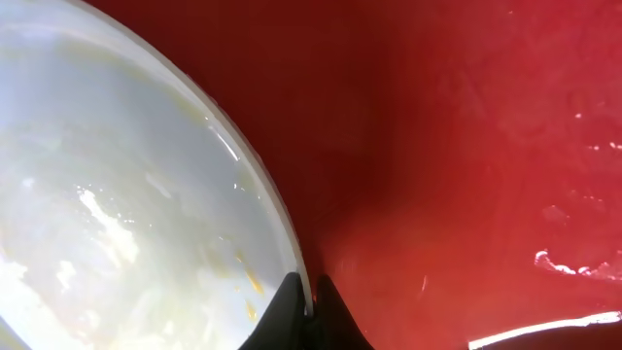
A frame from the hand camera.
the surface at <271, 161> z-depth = 98mm
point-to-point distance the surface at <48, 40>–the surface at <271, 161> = 77mm
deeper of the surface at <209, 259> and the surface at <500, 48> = The surface at <209, 259>
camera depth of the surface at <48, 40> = 94mm
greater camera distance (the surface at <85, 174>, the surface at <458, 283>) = The surface at <85, 174>
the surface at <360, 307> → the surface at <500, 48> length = 83mm
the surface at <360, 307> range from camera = 102mm
